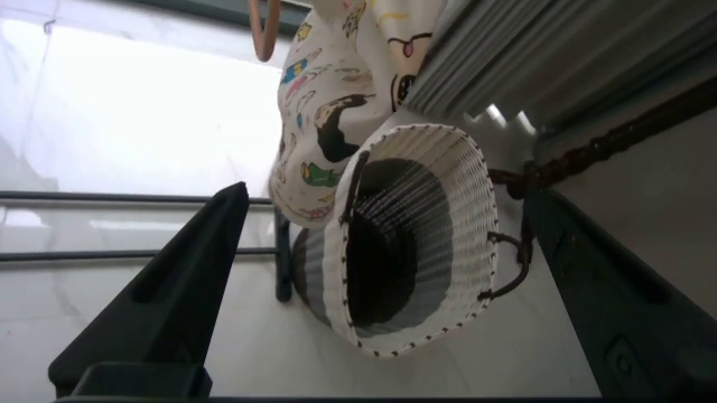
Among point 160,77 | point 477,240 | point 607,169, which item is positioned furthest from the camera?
point 607,169

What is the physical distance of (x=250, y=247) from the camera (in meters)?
0.99

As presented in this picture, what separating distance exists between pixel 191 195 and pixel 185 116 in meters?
0.23

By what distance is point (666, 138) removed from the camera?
1.12 meters

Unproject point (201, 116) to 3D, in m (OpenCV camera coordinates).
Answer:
(-0.448, -0.245, 1.041)

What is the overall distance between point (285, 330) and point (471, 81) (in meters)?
1.01

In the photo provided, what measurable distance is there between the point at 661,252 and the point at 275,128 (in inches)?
50.41

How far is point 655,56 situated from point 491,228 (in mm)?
898

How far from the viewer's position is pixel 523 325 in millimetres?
1269

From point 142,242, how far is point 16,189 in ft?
0.97

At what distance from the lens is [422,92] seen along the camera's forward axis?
1300mm

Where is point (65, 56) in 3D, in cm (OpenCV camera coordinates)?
(-76.6, -38.3, 94.2)

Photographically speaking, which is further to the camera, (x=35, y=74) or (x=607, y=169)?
(x=607, y=169)

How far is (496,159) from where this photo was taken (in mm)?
1442

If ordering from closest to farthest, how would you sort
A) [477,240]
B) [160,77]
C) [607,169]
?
1. [477,240]
2. [160,77]
3. [607,169]

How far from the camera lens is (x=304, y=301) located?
3.307ft

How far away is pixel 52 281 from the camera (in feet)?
2.65

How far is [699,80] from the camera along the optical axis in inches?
41.68

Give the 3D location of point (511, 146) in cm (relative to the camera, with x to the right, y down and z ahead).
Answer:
(63.4, -23.0, 149.3)

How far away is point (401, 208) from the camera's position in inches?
40.97

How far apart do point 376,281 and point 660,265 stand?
910 mm

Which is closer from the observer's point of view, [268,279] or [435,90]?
[268,279]

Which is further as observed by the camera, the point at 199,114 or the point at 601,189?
the point at 601,189
